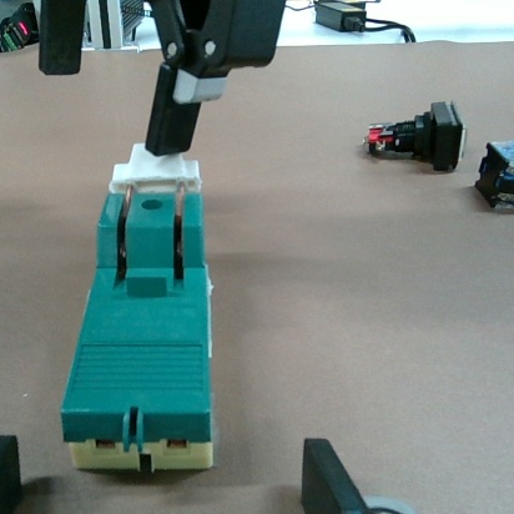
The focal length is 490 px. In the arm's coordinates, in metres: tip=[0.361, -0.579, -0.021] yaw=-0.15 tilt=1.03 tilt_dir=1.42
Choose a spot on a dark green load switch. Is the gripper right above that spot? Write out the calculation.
Dark green load switch: pixel (142, 342)
Where the gripper would land: (159, 467)
Error right in the picture ≈ -0.004 m
Error up in the picture ≈ 0.020 m
Picture right, in the arm's axes = (cos(yaw), sin(yaw)) = (cos(-0.15), sin(-0.15)) = (0.989, -0.149)
Picture up, in the arm's axes = (-sin(yaw), cos(yaw)) = (0.149, 0.989)
Move = error right × picture right + error up × picture up = -0.004 × (0.989, -0.149) + 0.020 × (0.149, 0.989) = (-0.001, 0.020) m
Target = tip + move = (0.361, -0.579) + (-0.001, 0.020) = (0.360, -0.559) m
Length of the move = √((-0.001)² + 0.020²) = 0.02002 m
Lined up (within 0.02 m)? 0.02002 ≥ 0.02, so no
